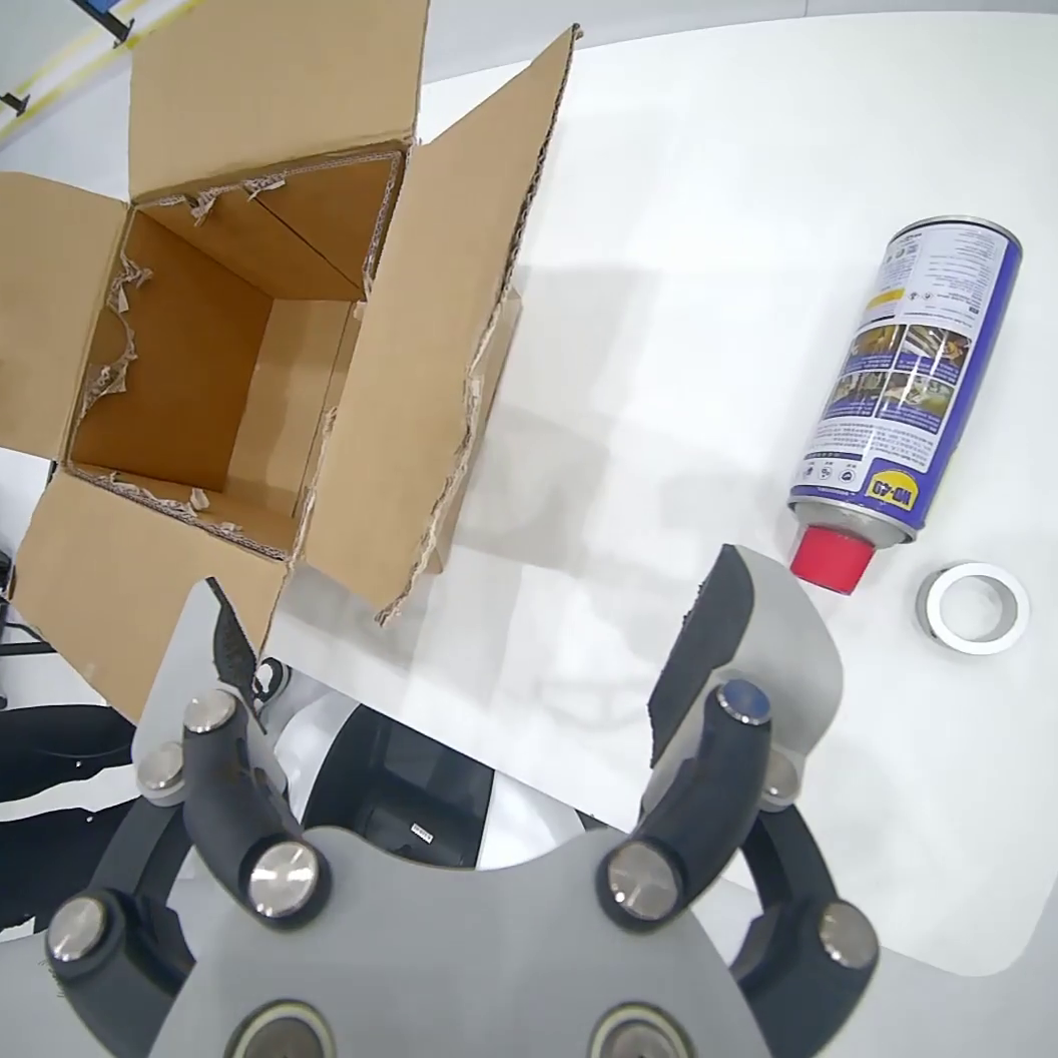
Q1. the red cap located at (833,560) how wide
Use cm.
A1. 3.6

